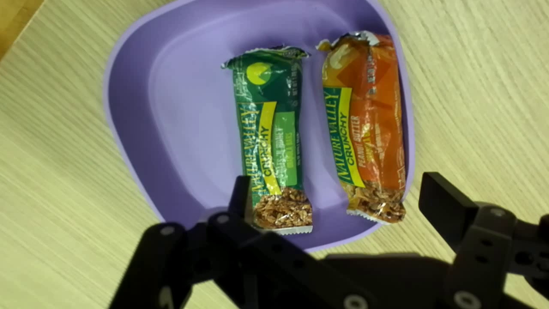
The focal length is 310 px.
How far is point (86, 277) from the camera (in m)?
0.30
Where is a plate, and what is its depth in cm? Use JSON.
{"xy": [188, 107], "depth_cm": 22.1}
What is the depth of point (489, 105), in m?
0.21
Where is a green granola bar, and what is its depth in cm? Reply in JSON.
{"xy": [272, 141], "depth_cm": 20.0}
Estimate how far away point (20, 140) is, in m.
0.24
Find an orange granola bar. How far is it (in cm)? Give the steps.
Location: (371, 119)
Edge pixels: (330, 133), (401, 123)
Size in the image = √((401 - 330)² + (133 - 123)²) = 72 px
Physical size ≈ 4.3 cm
Depth = focal length · physical size / size in the image = 310 · 4.3 / 72 = 18.5 cm
